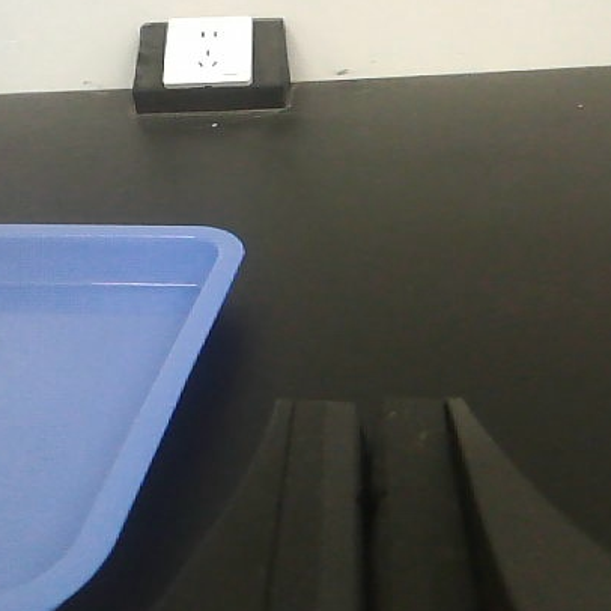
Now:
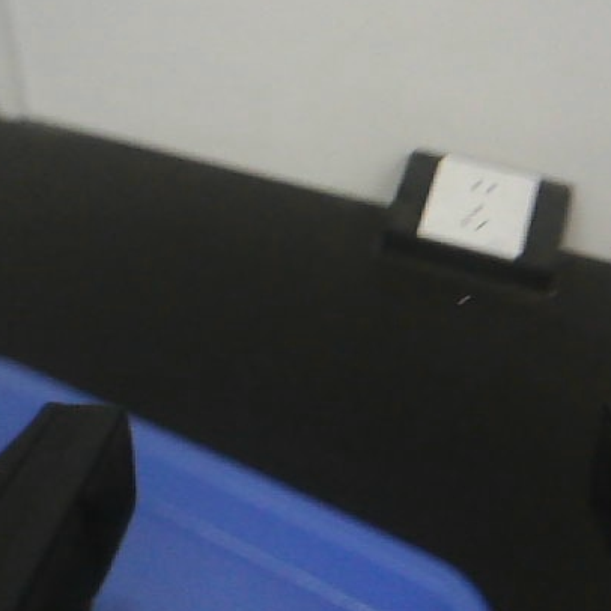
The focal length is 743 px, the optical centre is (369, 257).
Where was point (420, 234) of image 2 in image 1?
[167, 84]
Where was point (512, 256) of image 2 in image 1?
[247, 80]
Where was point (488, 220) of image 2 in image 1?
[219, 58]
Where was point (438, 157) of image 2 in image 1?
[165, 23]
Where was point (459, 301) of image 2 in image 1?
[210, 124]
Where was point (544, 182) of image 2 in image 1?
[257, 21]
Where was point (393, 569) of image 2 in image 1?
[161, 235]
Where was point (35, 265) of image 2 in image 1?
out of view
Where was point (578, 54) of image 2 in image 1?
out of view
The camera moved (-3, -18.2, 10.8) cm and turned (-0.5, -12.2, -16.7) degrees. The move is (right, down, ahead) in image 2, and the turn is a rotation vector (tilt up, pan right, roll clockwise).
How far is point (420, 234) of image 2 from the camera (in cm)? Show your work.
Same point in image 1: (167, 84)
Lens distortion: small
Without the rotation = (167, 84) rotated by (0.5, 12.2, 16.7) degrees = (385, 55)
Disparity in y = 55 - 234 = -179 px
Pixels from centre = 55 - 257 = -202 px
Depth = (focal length * move down - pixels from centre * move ahead) / disparity = (743 * (-18.2) - (-202) * 10.8) / (-179) = (-13522.6 - (-2181.6)) / (-179) = -11341 / (-179) = 63.4 cm
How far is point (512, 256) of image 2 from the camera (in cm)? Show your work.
Same point in image 1: (247, 80)
Lens distortion: small
Without the rotation = (247, 80) rotated by (0.5, 12.2, 16.7) degrees = (461, 69)
Disparity in y = 69 - 256 = -187 px
Pixels from centre = 69 - 257 = -188 px
Depth = (focal length * move down - pixels from centre * move ahead) / disparity = (743 * (-18.2) - (-188) * 10.8) / (-187) = (-13522.6 - (-2030.4)) / (-187) = -11492.2 / (-187) = 61.5 cm
